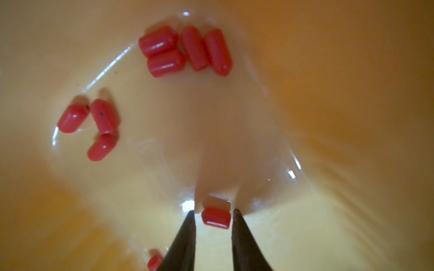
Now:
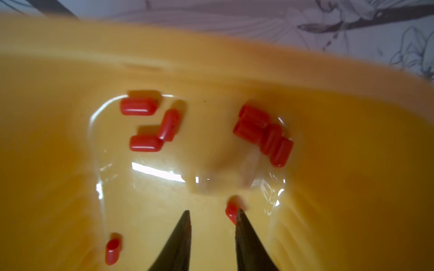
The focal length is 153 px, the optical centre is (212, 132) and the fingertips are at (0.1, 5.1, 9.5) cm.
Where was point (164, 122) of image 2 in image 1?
[94, 114]
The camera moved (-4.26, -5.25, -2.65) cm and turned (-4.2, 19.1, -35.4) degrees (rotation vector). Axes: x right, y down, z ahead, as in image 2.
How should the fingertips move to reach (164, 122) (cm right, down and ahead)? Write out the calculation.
In image 1: (94, 114)
Lens distortion: small
With the camera's turn undone = (94, 114) rotated by (4.2, -19.1, 35.4) degrees = (35, -20)
Shift in y = -20 - 122 = -142 px
Pixels from centre = -20 - 132 = -152 px
Depth = (focal length * move down - pixels from centre * move ahead) / shift = (153 * (-5.25) - (-152) * (-2.65)) / (-142) = (-803.25 - 402.8) / (-142) = -1206.05 / (-142) = 8.5 cm
Right of the camera = (x - centre x) * depth / focal length = (164 - 212) * 8.5 / 153 = -2.7 cm
Down from the camera = (y - centre y) * depth / focal length = (122 - 132) * 8.5 / 153 = -0.6 cm
Offset = (right, down, depth) - fingertips = (-2.7, -0.6, 8.5) - (0.1, 5.1, 9.5) = (-2.8, -5.7, -1.0) cm
Between the fingers? no
